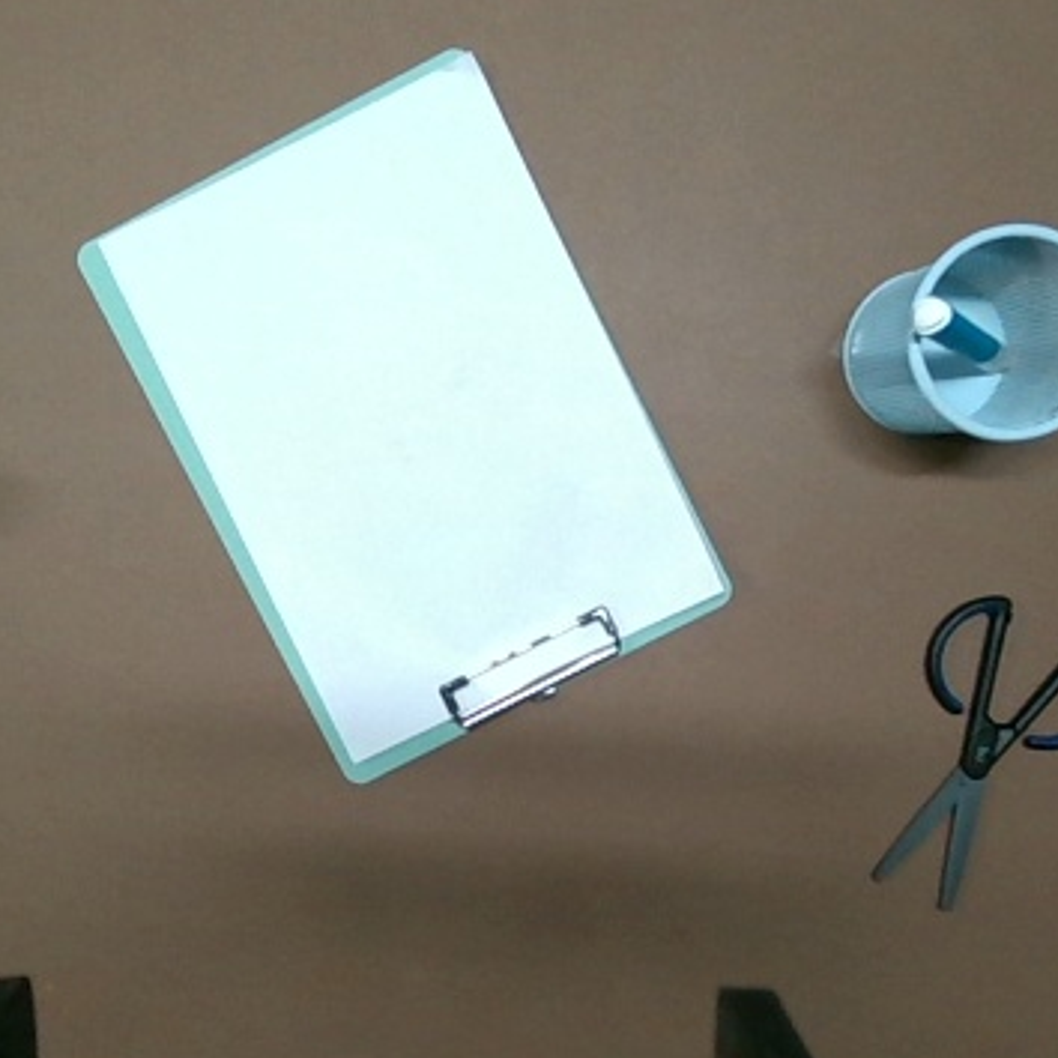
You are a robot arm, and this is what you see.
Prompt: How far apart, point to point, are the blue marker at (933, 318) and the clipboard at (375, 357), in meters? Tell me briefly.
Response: Estimated: 0.262 meters.

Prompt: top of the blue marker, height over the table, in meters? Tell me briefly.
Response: It reaches 0.115 meters.

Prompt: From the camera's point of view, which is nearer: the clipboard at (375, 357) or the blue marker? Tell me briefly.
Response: That's the blue marker.

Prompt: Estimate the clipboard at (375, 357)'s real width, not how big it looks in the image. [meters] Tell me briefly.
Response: My estimate is 0.219 meters.

